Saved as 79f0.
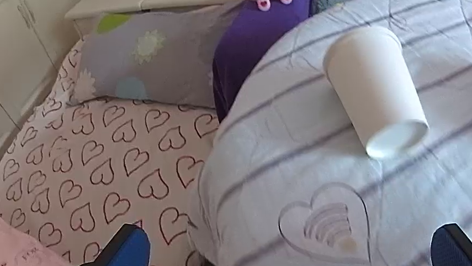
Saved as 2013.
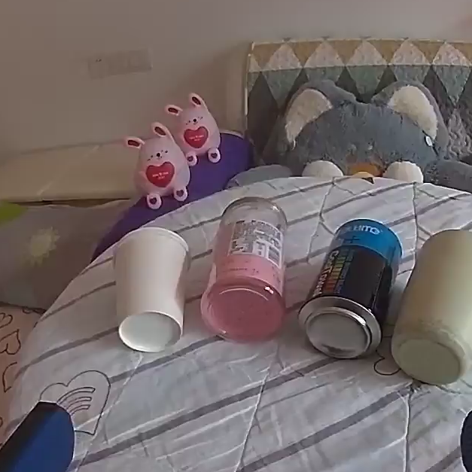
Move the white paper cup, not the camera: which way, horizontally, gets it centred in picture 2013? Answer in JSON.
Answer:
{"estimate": "right"}
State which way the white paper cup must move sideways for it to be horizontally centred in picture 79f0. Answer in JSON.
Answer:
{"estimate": "left"}
